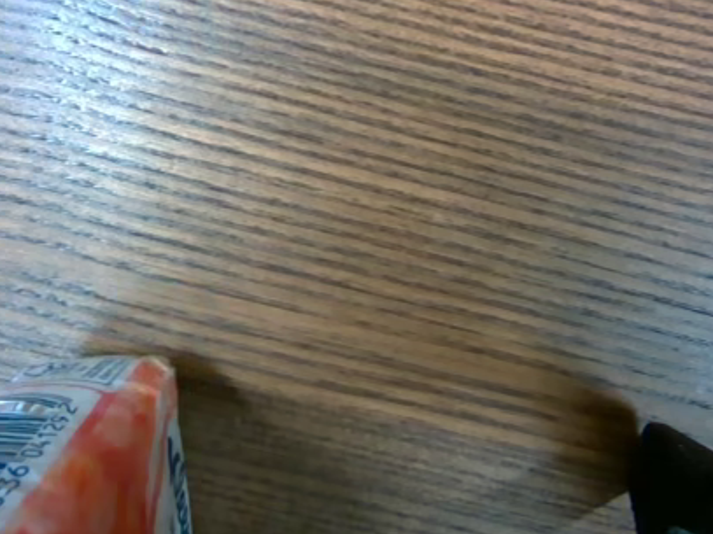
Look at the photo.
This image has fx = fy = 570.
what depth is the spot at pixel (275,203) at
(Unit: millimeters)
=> It's roughly 97 mm from the lens.
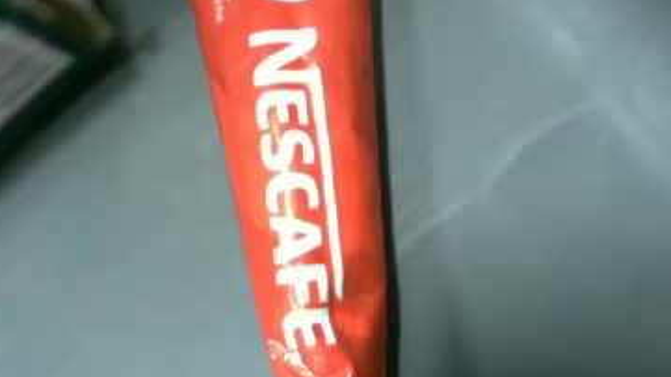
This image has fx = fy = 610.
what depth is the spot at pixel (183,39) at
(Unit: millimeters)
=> It's roughly 106 mm from the lens.
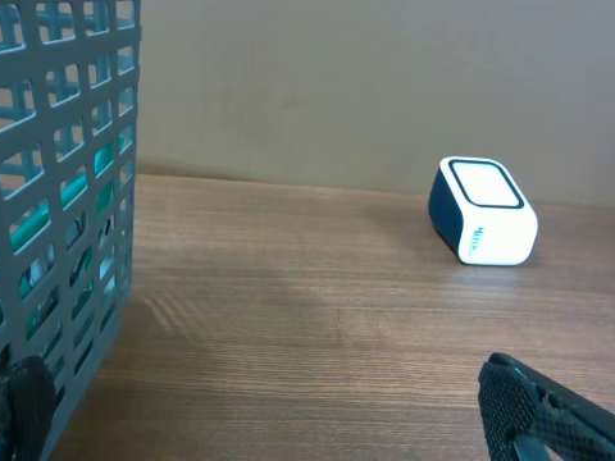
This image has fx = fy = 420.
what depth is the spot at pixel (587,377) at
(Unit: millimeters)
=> It's roughly 360 mm from the lens.
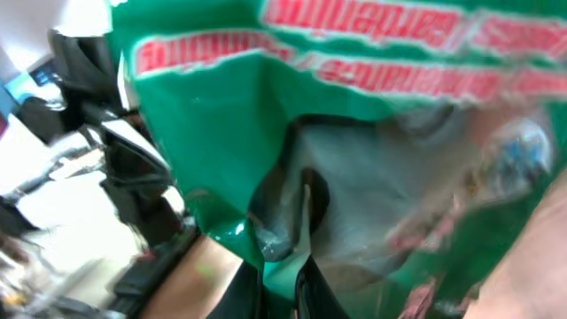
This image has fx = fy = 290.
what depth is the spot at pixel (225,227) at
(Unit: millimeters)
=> It's roughly 77 mm from the lens.
